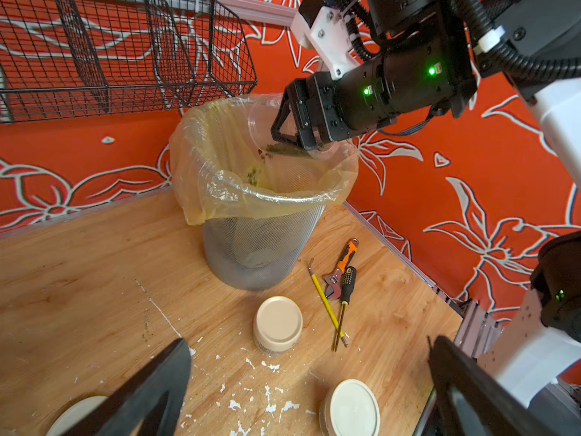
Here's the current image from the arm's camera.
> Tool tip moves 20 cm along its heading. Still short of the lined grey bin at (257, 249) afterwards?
yes
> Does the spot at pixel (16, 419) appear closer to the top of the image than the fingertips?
No.
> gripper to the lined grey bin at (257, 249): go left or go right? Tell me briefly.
Going by the photo, left.
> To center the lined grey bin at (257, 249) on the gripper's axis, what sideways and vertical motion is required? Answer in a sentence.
Move 8.8 cm left and 16.1 cm down.
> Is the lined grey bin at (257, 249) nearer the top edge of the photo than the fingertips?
Yes.
